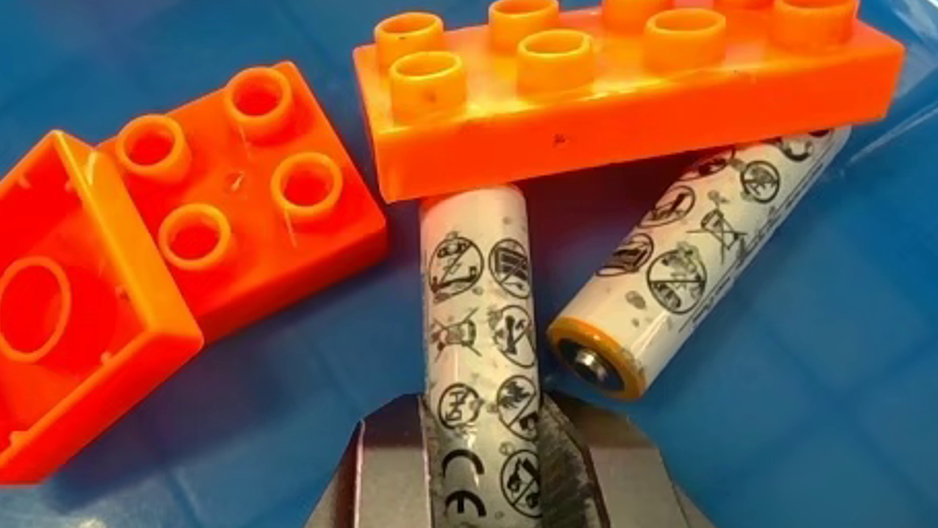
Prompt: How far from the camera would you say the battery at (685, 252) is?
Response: about 101mm

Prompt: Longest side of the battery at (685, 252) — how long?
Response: about 41mm

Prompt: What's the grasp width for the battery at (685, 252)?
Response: about 14mm

